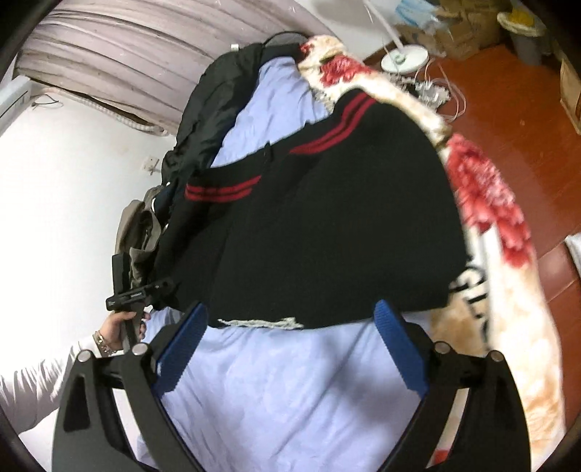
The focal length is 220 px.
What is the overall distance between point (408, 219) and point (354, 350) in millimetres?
132

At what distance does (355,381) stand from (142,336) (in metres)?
0.436

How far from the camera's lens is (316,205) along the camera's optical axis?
0.195 metres

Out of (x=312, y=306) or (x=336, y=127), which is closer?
(x=312, y=306)

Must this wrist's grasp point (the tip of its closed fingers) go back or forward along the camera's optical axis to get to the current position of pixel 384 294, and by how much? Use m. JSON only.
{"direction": "forward", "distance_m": 0.028}

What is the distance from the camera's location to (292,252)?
208mm

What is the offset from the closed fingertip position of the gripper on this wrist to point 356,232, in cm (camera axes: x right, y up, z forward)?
(4.9, 4.4, 3.6)

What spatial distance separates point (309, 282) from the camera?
7.64 inches

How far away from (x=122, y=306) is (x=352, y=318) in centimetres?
42.4

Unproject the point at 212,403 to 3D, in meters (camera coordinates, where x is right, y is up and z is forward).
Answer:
(-0.140, -0.290, 0.302)

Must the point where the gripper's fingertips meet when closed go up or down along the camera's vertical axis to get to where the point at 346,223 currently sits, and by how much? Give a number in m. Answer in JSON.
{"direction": "up", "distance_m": 0.051}

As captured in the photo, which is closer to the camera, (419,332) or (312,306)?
(419,332)

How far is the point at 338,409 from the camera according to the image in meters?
0.170

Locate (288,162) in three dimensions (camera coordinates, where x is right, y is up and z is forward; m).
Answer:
(-0.003, 0.098, 0.265)

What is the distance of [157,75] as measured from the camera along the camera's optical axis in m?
0.884

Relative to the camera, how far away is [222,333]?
0.343 metres

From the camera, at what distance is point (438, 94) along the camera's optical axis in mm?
635

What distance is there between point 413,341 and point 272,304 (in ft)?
0.567

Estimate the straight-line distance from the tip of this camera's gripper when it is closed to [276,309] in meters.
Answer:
0.106

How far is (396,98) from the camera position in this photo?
13.53 inches

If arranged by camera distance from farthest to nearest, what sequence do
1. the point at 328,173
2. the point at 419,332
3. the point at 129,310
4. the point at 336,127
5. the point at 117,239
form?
the point at 117,239, the point at 129,310, the point at 336,127, the point at 328,173, the point at 419,332

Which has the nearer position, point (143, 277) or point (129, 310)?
point (129, 310)

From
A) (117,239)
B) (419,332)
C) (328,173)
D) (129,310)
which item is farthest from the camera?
(117,239)

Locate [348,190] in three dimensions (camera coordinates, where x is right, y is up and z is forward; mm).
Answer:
(48, 43, 178)

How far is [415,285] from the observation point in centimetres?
13.8

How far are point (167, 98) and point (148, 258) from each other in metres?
1.168

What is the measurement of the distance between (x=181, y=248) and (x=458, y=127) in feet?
3.203
